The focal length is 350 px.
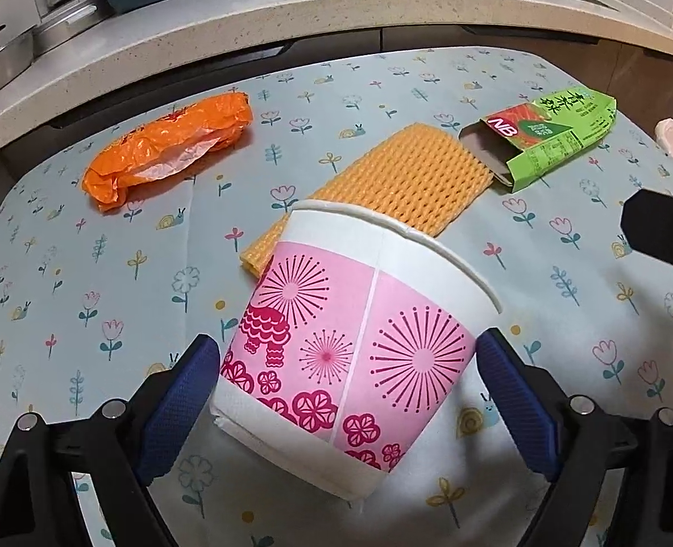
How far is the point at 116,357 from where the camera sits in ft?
0.49

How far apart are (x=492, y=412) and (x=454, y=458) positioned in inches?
0.94

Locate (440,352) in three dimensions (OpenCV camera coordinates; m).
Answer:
(0.033, 0.026, 0.107)

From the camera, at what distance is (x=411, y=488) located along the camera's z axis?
0.11m

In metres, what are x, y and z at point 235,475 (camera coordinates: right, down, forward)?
(-0.040, 0.081, 0.118)

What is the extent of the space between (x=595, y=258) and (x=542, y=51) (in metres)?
0.42

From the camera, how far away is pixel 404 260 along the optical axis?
0.11 metres

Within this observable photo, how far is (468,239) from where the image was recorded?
0.563 feet

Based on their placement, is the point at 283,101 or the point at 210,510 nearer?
the point at 210,510

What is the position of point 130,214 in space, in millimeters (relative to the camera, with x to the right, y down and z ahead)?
(-141, -37, 207)

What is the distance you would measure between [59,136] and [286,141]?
298mm

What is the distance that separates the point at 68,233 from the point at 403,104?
282mm

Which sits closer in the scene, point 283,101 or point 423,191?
point 423,191

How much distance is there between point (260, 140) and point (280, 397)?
0.20 m

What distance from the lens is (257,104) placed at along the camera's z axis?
27.0 centimetres

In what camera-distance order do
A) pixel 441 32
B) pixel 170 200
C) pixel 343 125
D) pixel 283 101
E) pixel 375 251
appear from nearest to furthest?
pixel 375 251 → pixel 170 200 → pixel 343 125 → pixel 283 101 → pixel 441 32

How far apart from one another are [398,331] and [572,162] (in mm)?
202

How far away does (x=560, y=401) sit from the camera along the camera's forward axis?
0.07 m

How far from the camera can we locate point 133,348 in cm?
15.2

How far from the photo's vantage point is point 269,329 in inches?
4.28

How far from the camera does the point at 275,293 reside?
11.4 cm

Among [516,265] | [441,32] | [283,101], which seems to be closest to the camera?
[516,265]

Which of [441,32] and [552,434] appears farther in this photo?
[441,32]
